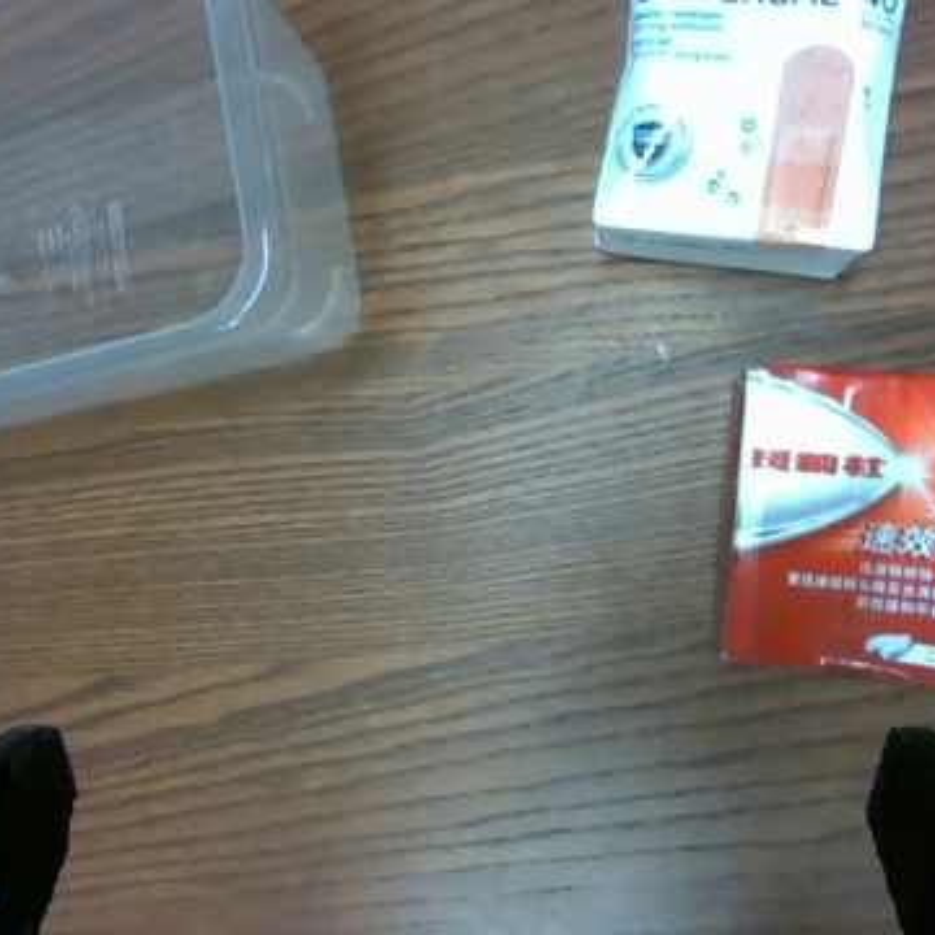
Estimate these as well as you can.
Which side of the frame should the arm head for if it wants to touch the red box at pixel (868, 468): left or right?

right

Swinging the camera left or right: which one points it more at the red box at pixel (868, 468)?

right

